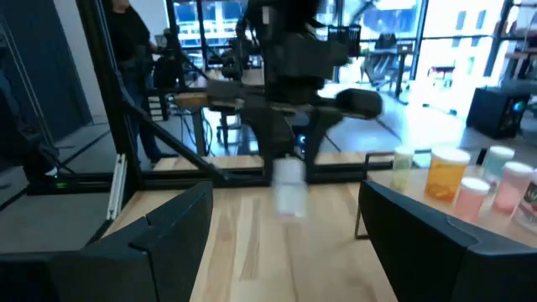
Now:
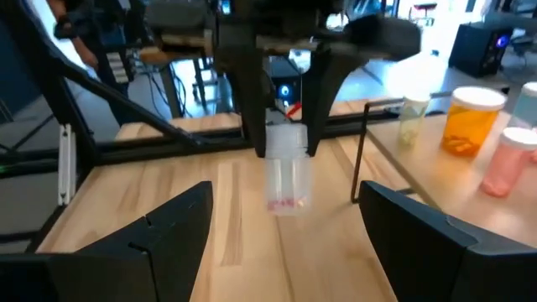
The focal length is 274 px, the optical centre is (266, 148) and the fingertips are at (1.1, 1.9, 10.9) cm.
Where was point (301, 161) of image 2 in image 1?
[300, 186]
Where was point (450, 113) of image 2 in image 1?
[431, 166]
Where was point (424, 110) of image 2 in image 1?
[409, 162]
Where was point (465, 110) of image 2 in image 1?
[441, 164]
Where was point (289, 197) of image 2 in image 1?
[290, 213]
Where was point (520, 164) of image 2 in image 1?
[475, 207]
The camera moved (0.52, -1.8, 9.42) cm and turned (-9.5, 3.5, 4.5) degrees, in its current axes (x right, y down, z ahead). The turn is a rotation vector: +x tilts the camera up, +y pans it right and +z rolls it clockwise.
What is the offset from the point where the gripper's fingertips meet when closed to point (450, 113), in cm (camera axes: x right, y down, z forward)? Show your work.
In image 1: (431, 166)
Lens distortion: small
Without the rotation = (431, 166) rotated by (9.5, -3.5, -4.5) degrees = (409, 109)
Shift in x = 409 - 450 = -41 px
Pixels from centre = 409 - 266 = 143 px
Depth = (focal length * move right - pixels from centre * move ahead) / shift = (274 * 0.52 - 143 * 9.42) / (-41) = (142.48 - 1347.06) / (-41) = -1204.58 / (-41) = 29.4 cm
Right of the camera ≈ 20.1 cm
Down from the camera ≈ -3.8 cm
Offset = (right, down, depth) - fingertips = (20.1, -3.8, 29.4) - (1.1, 1.9, 10.9) = (19.0, -5.7, 18.5) cm
Is that point where the fingertips would close? no
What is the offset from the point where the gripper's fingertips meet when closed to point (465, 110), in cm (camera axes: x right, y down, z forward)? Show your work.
In image 1: (441, 164)
Lens distortion: small
Without the rotation = (441, 164) rotated by (9.5, -3.5, -4.5) degrees = (418, 106)
Shift in x = 418 - 465 = -47 px
Pixels from centre = 418 - 266 = 152 px
Depth = (focal length * move right - pixels from centre * move ahead) / shift = (274 * 0.52 - 152 * 9.42) / (-47) = (142.48 - 1431.84) / (-47) = -1289.36 / (-47) = 27.4 cm
Right of the camera ≈ 20.2 cm
Down from the camera ≈ -3.8 cm
Offset = (right, down, depth) - fingertips = (20.2, -3.8, 27.4) - (1.1, 1.9, 10.9) = (19.1, -5.7, 16.5) cm
Is that point where the fingertips would close? no
